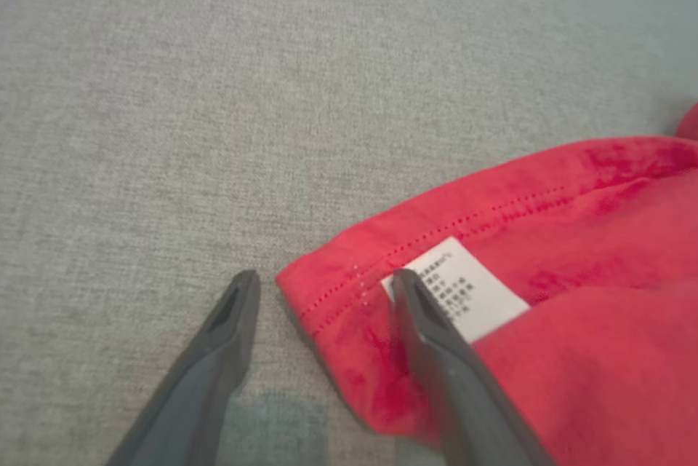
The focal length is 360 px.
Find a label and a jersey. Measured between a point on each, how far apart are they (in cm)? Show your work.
Label: pixel (466, 290), depth ≈ 10.1 cm
Jersey: pixel (597, 355), depth ≈ 8.7 cm
Gap across the image ≈ 3.2 cm
Depth gap = 10.1 − 8.7 = 1.4 cm
Total distance = √(gap across the image² + depth gap²) = √(3.2² + 1.4²) = 3.5 cm
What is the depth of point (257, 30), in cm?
13.7
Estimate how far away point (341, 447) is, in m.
0.090
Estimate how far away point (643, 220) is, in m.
0.116
